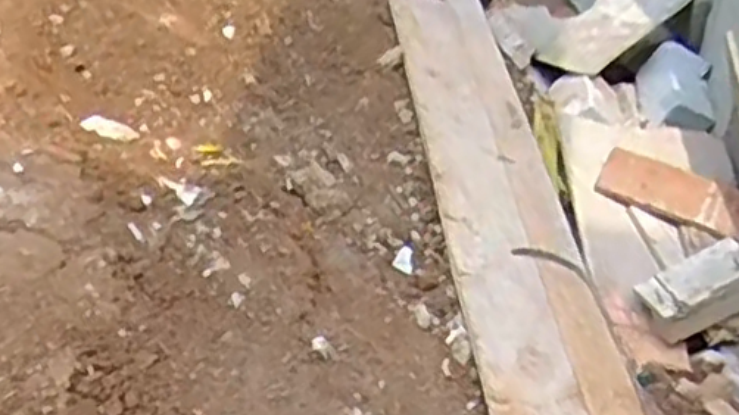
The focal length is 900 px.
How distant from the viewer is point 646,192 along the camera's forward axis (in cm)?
165.1

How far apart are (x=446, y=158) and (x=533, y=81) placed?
46.7 cm

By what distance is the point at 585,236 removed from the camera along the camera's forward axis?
1.548 m

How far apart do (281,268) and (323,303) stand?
3.04 inches

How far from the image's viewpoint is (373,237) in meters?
1.480

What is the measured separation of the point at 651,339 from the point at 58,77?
3.317ft

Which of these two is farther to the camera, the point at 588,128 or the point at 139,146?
the point at 588,128

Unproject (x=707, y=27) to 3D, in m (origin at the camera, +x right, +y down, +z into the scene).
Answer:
(0.754, -0.399, 2.043)

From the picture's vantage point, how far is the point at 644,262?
152.3cm

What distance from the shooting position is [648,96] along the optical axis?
6.574 feet

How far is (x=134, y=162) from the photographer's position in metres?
1.331

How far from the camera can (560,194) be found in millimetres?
1670

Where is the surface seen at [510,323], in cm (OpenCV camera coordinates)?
(21.3, 17.6, 135.1)

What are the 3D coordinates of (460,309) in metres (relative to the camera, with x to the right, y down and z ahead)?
(0.137, 0.156, 1.352)

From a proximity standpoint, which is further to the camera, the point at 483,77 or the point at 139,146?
the point at 483,77

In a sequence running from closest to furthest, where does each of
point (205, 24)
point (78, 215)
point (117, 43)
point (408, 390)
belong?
point (78, 215), point (408, 390), point (117, 43), point (205, 24)

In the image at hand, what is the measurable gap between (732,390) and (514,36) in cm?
101.8

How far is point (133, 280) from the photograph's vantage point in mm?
1027

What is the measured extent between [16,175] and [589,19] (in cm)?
144.8

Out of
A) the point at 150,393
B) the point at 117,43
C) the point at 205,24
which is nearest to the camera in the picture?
the point at 150,393

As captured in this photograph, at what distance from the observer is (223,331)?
1.032 meters

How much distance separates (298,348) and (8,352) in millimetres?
332

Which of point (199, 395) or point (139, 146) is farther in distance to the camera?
point (139, 146)
